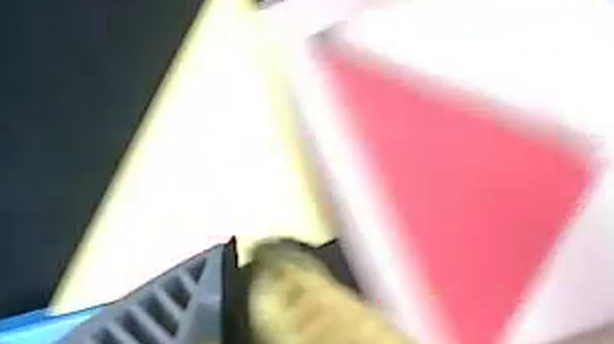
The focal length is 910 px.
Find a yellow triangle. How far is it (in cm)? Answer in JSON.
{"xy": [212, 169], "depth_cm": 20.2}
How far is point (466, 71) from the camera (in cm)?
19.6
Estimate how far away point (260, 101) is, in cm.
19.5
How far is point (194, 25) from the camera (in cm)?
19.5
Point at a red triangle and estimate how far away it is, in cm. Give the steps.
Location: (482, 188)
Edges: (395, 216), (561, 142)
Span in pixels = √((561 − 395)² + (216 − 142)²) = 182 px
True span ≈ 4.0 cm
Distance from the camera = focal length × true span / span in pixels = 910 × 4.0 / 182 = 20.0 cm
